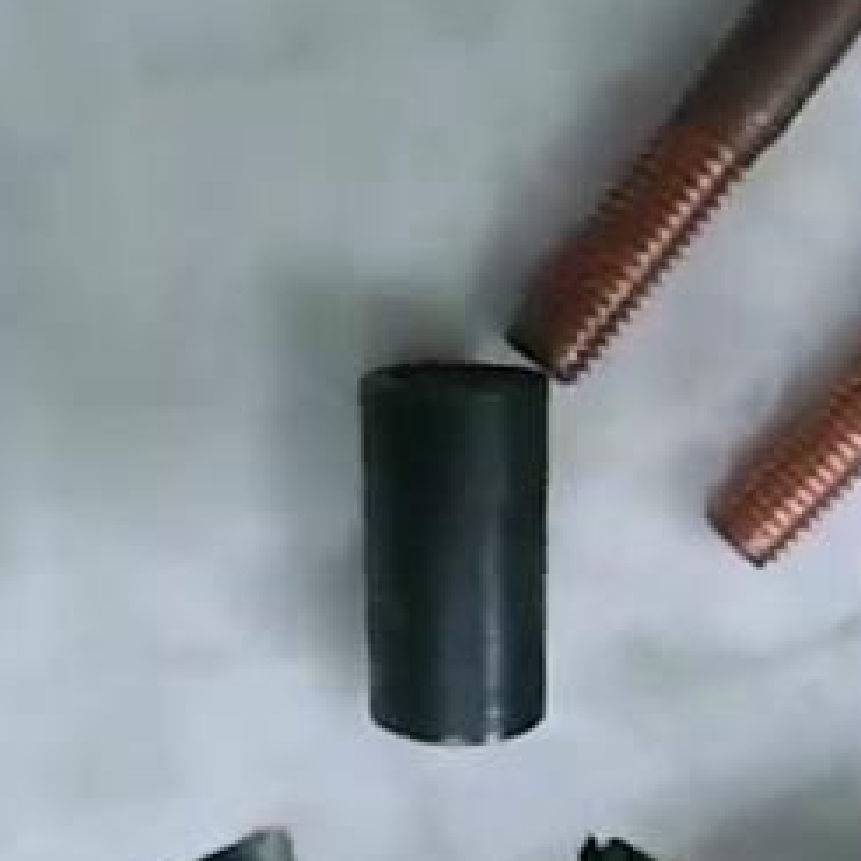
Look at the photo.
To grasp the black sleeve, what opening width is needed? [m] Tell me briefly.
Around 0.018 meters, I'd say.
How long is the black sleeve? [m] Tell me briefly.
Approximately 0.037 meters.
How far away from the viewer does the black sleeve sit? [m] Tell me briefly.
Depth: 0.151 meters.
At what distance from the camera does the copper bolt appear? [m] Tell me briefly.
Roughly 0.156 meters from the viewpoint.
